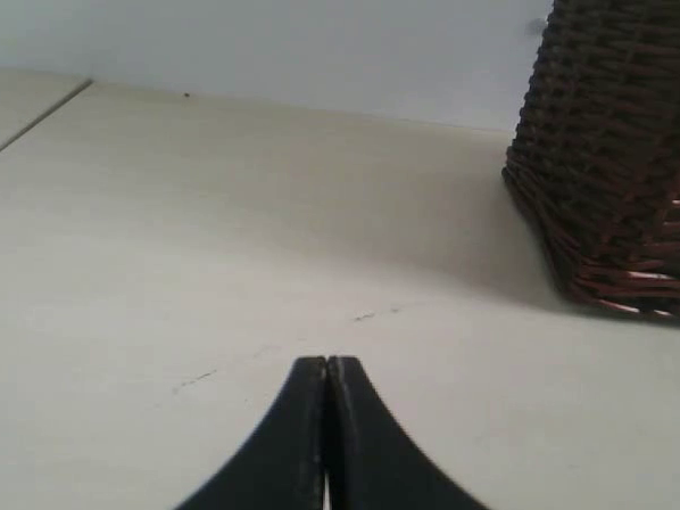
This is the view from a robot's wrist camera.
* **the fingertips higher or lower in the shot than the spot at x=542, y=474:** higher
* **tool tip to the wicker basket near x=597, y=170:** 34.9cm
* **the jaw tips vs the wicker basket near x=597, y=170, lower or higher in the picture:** lower
